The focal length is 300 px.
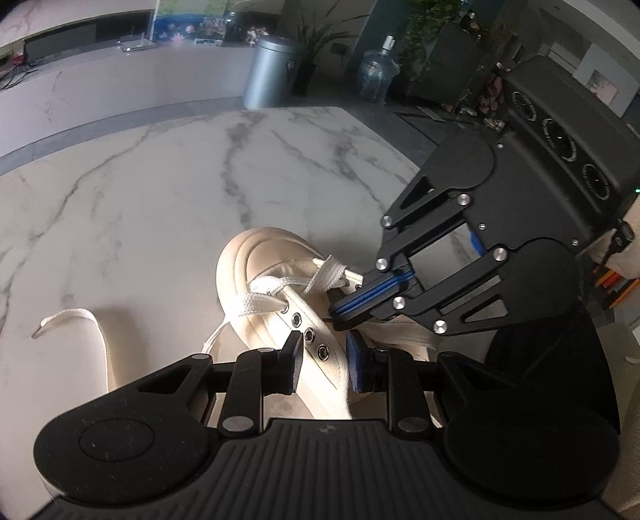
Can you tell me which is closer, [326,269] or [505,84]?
[505,84]

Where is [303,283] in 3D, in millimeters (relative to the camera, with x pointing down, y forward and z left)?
(12, 196, 15)

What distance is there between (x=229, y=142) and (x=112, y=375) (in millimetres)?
356

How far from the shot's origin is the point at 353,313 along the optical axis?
176 millimetres

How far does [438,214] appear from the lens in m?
0.159

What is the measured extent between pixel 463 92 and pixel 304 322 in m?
3.598

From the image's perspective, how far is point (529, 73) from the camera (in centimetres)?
9.0

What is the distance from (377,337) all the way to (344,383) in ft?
0.188

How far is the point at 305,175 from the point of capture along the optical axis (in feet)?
1.349

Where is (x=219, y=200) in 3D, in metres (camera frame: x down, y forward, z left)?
(-0.076, 0.325, 0.122)

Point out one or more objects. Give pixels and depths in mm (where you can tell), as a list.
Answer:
- marble table (160, 200): 295 mm
- grey metal bin (268, 72): 1160 mm
- water bottle (374, 76)
- cream shoe (256, 256): 219 mm

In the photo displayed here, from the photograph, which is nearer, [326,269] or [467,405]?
[467,405]

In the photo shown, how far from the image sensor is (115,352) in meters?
0.187

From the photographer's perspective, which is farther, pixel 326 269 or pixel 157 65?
pixel 157 65

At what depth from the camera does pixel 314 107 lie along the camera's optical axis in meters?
0.591

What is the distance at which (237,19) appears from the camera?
109.2 centimetres

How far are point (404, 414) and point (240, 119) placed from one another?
0.517m

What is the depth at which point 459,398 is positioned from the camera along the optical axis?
0.067 m
